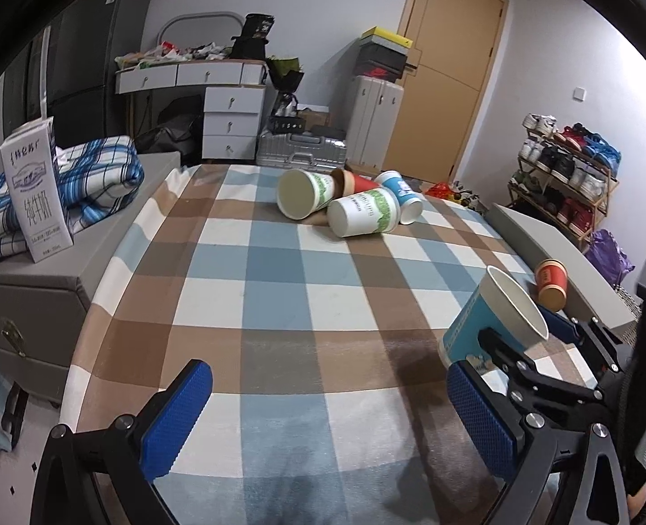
> How far from the tan wooden door at pixel (451, 77) is the spot at pixel (458, 481)?
99.1 in.
> Looking from the camera, how much further away is the silver ribbed suitcase at pixel (302, 151) than the spot at pixel (458, 481)?
48.4 in.
> How far is the tan wooden door at pixel (451, 77) from where the picture was taken?
68.0 in.
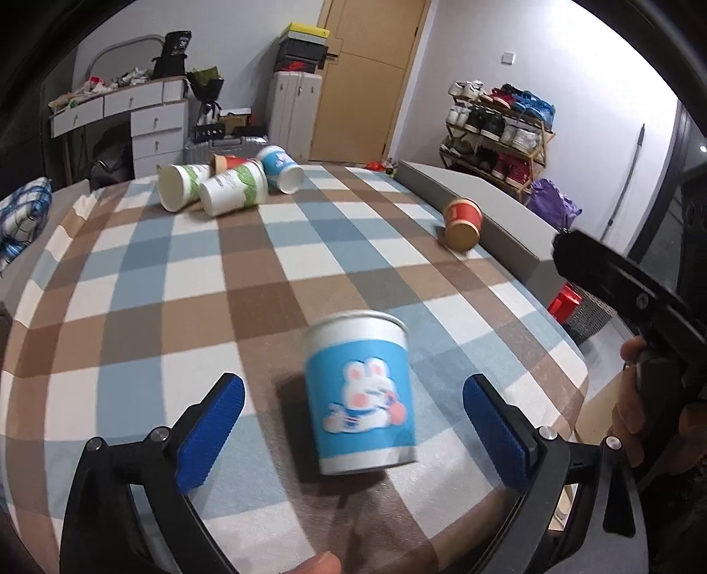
> How far from the table at pixel (247, 247) is the long grey box at pixel (486, 199)?
20.1 in.
> Looking from the camera, how much further away is the spot at pixel (346, 73) than the table at pixel (247, 247)?
51.0 in.
> How far is the spot at pixel (181, 438) from where the picture was taken?
2.5 in.
